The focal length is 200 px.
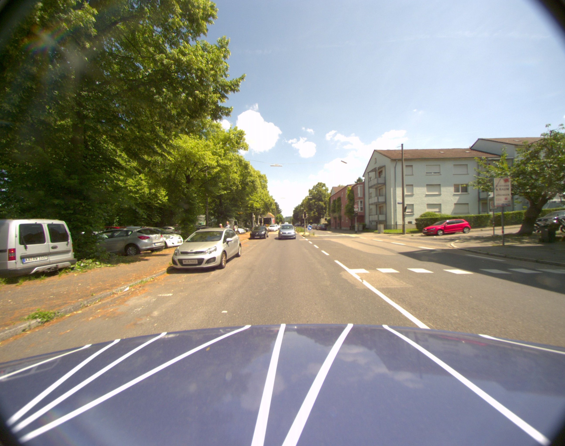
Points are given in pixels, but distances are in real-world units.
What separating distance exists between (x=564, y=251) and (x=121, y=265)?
63.2ft

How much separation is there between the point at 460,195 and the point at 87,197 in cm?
3824

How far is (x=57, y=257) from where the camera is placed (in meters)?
5.81

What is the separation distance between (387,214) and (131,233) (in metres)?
29.9

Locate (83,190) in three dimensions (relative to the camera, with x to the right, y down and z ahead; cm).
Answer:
(-701, -123, 694)

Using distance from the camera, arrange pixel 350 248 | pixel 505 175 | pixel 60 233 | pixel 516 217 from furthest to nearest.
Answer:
1. pixel 516 217
2. pixel 505 175
3. pixel 350 248
4. pixel 60 233

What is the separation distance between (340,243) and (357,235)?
11533 millimetres

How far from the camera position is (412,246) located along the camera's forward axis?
512 inches

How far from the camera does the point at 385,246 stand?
1300cm

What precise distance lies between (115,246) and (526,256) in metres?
18.7

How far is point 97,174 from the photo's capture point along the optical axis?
786cm

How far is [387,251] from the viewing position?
11.0 m

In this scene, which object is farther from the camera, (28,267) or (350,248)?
(350,248)

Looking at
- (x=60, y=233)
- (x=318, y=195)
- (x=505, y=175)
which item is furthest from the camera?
(x=318, y=195)

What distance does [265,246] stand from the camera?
14774mm

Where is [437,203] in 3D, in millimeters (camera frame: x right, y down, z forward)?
(21758, -3028, 28002)

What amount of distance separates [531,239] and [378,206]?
17287mm

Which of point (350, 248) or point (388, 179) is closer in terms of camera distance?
point (350, 248)

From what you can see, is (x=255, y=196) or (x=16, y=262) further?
(x=255, y=196)

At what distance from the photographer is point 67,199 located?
7187mm

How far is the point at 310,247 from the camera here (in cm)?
1307

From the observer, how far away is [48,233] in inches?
229

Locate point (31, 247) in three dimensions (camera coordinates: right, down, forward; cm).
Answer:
(-728, 63, 573)
